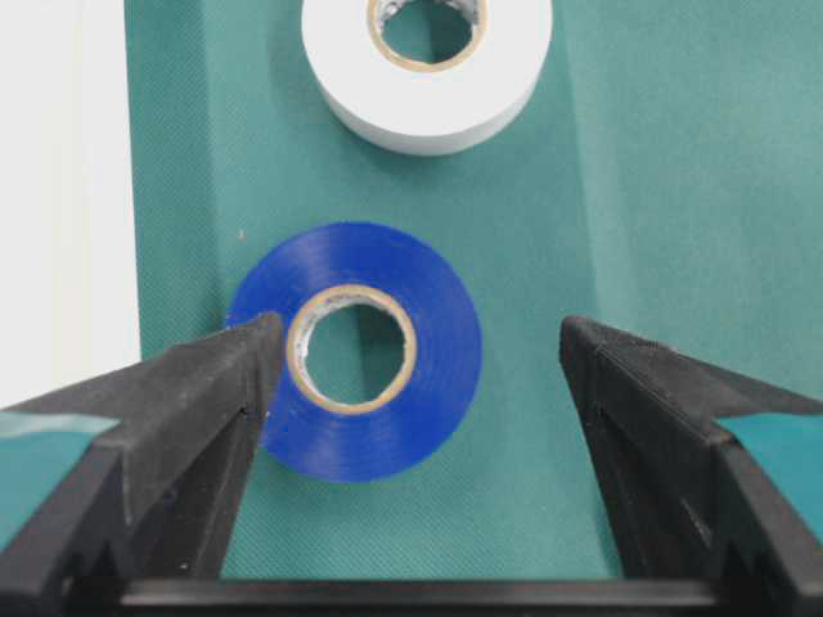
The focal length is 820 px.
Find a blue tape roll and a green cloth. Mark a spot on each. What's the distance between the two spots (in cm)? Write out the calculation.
Blue tape roll: at (336, 446), depth ~ 23.0 cm
Green cloth: at (647, 199), depth ~ 25.8 cm
Gap in the image plane ~ 12.0 cm
Depth gap = 25.8 - 23.0 = 2.8 cm
Total distance = sqrt(gap in the image plane**2 + depth gap**2) = sqrt(12.0**2 + 2.8**2) = 12.3 cm
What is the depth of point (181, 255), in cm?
25.7
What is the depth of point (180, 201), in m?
0.260
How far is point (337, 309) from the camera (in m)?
0.253
